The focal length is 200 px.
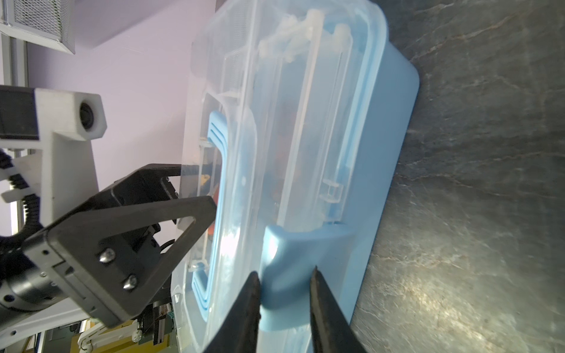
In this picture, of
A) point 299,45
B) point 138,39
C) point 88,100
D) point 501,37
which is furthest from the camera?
point 138,39

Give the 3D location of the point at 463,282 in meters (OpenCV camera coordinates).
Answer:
(0.111, 0.060, 0.123)

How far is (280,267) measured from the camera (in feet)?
0.298

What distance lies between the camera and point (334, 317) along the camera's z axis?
7.0cm

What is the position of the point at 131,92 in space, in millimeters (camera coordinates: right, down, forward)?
(-421, -218, 551)

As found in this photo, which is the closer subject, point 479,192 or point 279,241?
point 279,241

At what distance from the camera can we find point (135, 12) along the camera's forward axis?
513 mm

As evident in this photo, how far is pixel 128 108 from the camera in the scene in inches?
21.87

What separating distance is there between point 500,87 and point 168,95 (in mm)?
683

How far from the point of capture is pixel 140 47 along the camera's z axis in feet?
1.759

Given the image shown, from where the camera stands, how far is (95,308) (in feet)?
0.364

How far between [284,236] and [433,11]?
0.173 metres

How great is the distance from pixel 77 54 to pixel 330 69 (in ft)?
2.341

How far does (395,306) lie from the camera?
0.155 meters

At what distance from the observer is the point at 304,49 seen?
9.0 centimetres

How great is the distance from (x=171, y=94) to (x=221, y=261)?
61.3 cm

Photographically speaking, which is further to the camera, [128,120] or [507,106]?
[128,120]

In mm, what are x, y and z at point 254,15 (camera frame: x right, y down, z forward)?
(-11, -62, 81)

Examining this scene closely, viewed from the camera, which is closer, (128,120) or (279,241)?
(279,241)

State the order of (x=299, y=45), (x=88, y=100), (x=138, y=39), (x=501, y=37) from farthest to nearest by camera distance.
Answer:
(x=138, y=39) > (x=88, y=100) > (x=501, y=37) > (x=299, y=45)

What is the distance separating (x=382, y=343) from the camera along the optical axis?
6.43 inches

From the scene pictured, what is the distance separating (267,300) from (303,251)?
27 mm

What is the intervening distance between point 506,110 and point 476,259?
0.263 ft
